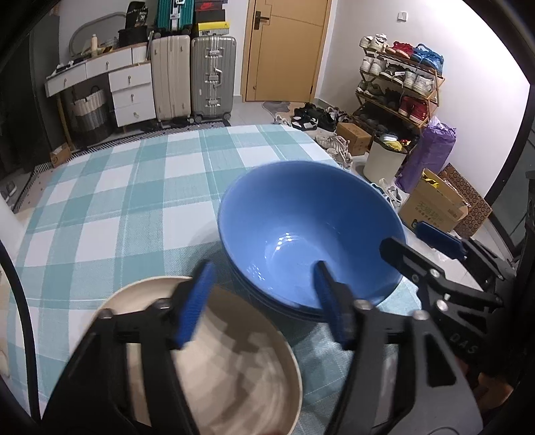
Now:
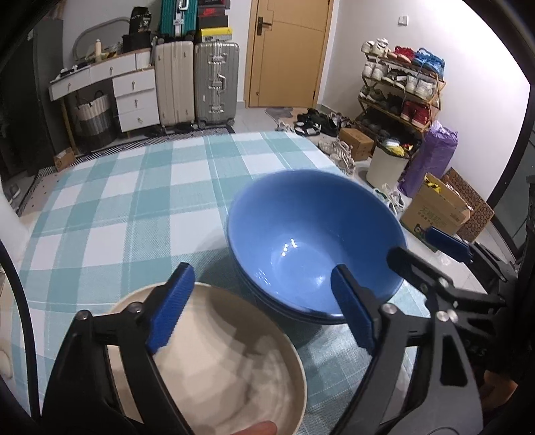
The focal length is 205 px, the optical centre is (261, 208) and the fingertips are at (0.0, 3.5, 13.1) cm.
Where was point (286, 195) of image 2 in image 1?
[281, 187]
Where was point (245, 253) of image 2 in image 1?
[237, 247]
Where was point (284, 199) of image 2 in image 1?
[279, 192]
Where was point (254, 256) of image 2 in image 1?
[248, 250]
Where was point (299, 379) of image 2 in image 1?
[294, 378]
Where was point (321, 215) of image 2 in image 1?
[317, 208]
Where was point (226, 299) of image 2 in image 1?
[219, 295]
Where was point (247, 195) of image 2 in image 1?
[241, 186]
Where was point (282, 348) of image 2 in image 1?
[276, 345]
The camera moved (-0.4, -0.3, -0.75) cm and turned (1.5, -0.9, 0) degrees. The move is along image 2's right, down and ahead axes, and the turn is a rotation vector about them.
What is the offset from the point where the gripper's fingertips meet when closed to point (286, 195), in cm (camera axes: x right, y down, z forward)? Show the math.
Same point in image 1: (281, 187)
Lens distortion: small
With the camera's turn undone = (281, 187) rotated by (-1.5, 0.9, 0) degrees = (284, 192)
Shift in y = 192 − 195 = -3 px, too small to triangulate
Depth ≈ 27.1 cm
Right of the camera = (x − centre x) × depth / focal length = (286 − 261) × 27.1 / 205 = 3.3 cm
Down from the camera = (y − centre y) × depth / focal length = (195 − 208) × 27.1 / 205 = -1.7 cm
From the fingertips = (right, down, depth) − fingertips = (3.3, -1.7, 27.1) − (0.0, 3.5, 13.1) = (3.3, -5.2, 14.0) cm
Between the fingers? no
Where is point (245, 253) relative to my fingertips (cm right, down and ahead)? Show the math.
Same point in image 1: (237, 247)
Lens distortion: small
With the camera's turn undone = (237, 247) rotated by (-1.5, 0.9, 0) degrees = (240, 253)
Shift in x = 240 − 245 = -5 px, too small to triangulate
Depth ≈ 20.8 cm
Right of the camera = (x − centre x) × depth / focal length = (245 − 261) × 20.8 / 205 = -1.6 cm
Down from the camera = (y − centre y) × depth / focal length = (253 − 208) × 20.8 / 205 = 4.6 cm
From the fingertips = (right, down, depth) − fingertips = (-1.6, 4.6, 20.8) − (0.0, 3.5, 13.1) = (-1.6, 1.1, 7.7) cm
Between the fingers? no
